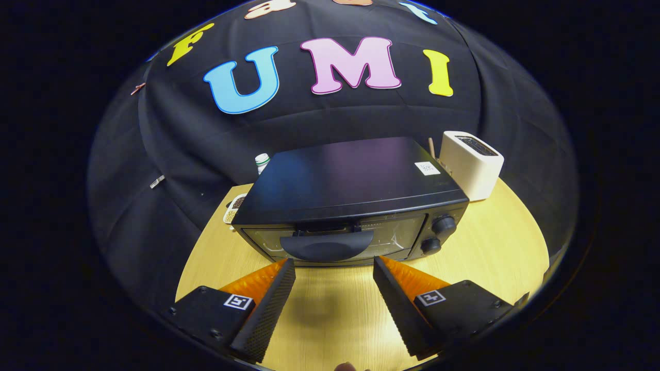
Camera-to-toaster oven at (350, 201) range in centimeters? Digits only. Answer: 19.4
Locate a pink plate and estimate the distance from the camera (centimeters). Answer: Pink plate not found
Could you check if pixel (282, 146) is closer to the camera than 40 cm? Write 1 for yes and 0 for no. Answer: 0
